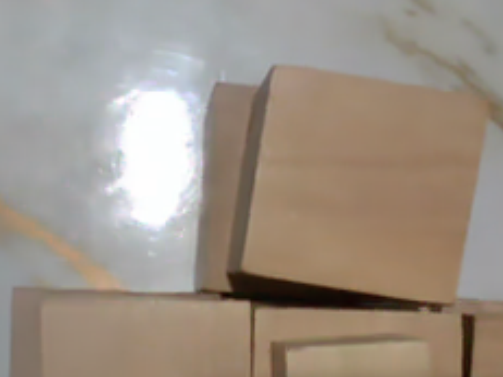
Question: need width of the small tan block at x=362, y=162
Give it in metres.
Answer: 0.051m.

